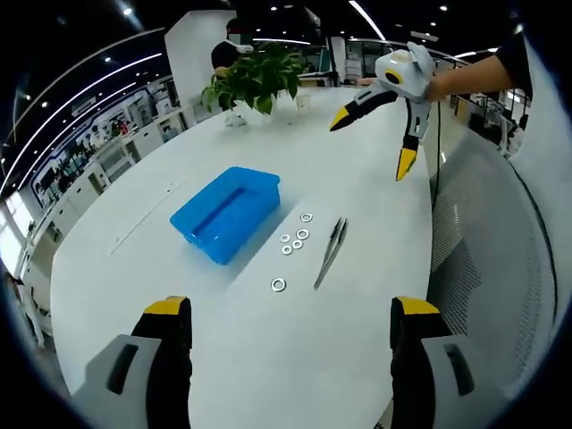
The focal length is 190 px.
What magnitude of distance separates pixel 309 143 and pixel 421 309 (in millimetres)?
505

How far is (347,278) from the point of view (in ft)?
0.721

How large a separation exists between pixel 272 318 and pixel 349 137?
522mm

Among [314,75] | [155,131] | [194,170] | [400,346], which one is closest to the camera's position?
[400,346]

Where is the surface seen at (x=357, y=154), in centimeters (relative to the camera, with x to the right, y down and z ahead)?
(17.2, -15.3, 43.5)

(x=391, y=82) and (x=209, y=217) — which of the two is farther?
(x=209, y=217)

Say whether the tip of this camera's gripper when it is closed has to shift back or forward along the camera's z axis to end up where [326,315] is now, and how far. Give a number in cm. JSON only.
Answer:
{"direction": "forward", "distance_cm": 7.5}

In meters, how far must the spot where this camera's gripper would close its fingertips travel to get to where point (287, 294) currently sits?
0.108

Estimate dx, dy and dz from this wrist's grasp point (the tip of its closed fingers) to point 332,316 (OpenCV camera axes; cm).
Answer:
(4.7, 5.7, 7.3)

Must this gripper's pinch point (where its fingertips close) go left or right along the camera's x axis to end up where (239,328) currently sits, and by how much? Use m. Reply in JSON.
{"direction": "left", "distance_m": 0.061}

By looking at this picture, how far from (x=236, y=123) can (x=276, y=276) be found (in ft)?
2.390

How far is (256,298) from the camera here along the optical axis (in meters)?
0.217

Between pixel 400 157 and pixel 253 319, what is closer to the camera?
pixel 253 319

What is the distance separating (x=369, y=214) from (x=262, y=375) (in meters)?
0.279

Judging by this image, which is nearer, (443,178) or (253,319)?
(253,319)

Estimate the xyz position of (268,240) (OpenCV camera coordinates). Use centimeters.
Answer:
(-3.0, 3.9, 28.0)

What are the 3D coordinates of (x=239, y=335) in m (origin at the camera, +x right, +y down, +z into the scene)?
(-0.058, 0.141, 0.182)

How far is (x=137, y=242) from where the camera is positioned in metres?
0.312

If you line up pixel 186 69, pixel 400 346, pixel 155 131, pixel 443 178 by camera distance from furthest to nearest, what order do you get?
pixel 186 69 > pixel 155 131 > pixel 443 178 > pixel 400 346

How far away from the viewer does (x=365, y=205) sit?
1.007 feet

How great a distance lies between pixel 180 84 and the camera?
245.2 cm

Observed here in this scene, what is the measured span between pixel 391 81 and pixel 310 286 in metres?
0.292

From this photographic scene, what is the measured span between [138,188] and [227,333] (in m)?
0.601

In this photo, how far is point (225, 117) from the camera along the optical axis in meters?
0.949

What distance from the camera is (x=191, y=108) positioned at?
2286 millimetres

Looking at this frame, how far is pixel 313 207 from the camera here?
0.319 metres

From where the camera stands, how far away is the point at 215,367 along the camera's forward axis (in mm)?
151
